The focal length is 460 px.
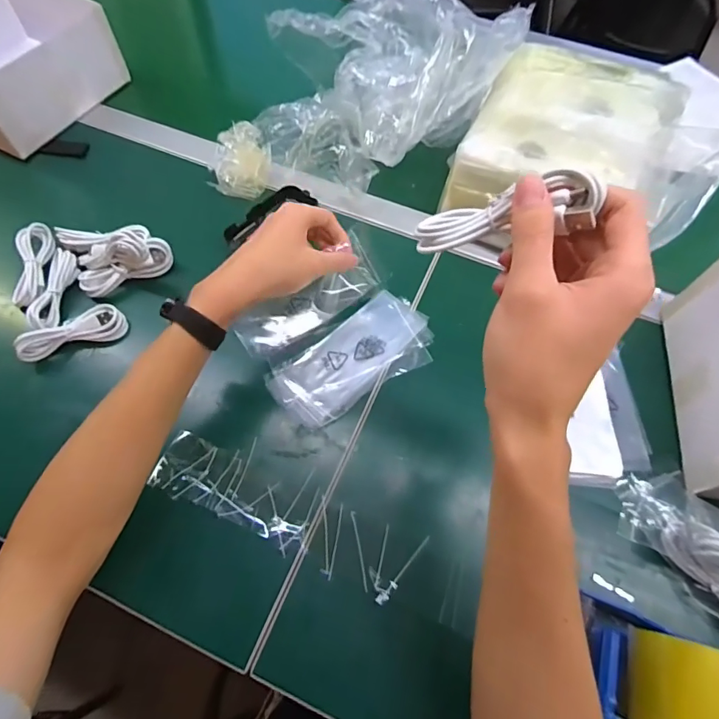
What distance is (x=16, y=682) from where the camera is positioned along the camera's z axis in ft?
0.899

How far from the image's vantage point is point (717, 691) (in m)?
0.276

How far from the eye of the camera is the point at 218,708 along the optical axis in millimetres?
858

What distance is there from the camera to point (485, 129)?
462mm

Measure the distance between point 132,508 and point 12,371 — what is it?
220 millimetres

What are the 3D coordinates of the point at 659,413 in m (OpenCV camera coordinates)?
(0.294, 0.053, 0.447)

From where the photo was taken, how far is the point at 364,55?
0.505 m

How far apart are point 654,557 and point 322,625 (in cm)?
28.3

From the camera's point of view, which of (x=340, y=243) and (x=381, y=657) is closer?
(x=381, y=657)

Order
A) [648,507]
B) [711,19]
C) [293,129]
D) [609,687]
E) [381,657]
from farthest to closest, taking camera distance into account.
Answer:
1. [711,19]
2. [293,129]
3. [648,507]
4. [381,657]
5. [609,687]

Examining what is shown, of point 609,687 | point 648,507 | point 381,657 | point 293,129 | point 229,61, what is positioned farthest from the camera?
point 229,61

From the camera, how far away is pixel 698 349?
41.5 cm

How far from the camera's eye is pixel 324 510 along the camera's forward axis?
0.389m

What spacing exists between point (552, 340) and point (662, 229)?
0.322m

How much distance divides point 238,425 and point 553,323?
0.398 meters

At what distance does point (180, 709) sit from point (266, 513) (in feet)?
4.598

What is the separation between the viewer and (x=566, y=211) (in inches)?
8.74

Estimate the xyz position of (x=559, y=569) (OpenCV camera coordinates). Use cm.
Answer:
(10.3, 10.7, 23.4)

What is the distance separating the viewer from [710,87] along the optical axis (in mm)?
666

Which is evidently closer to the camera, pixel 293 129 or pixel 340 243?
pixel 340 243

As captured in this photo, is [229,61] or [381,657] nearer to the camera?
[381,657]

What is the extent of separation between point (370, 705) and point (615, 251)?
1.120 ft

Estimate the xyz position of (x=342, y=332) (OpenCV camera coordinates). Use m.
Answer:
(-0.017, -0.028, 0.473)
